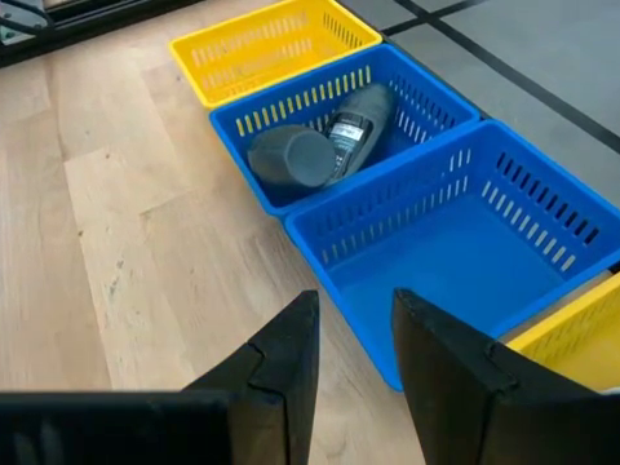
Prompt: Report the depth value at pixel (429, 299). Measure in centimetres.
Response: 25.8 centimeters, roughly.

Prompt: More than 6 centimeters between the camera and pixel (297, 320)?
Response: yes

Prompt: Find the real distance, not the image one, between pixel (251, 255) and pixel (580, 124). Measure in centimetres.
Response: I get 166.9 centimeters.

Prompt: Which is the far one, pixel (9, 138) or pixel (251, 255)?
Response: Pixel (9, 138) is the farther one.

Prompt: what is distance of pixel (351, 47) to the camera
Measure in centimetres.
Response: 36.9 centimeters, roughly.

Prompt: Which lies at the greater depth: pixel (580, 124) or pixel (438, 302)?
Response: The farther one is pixel (580, 124).

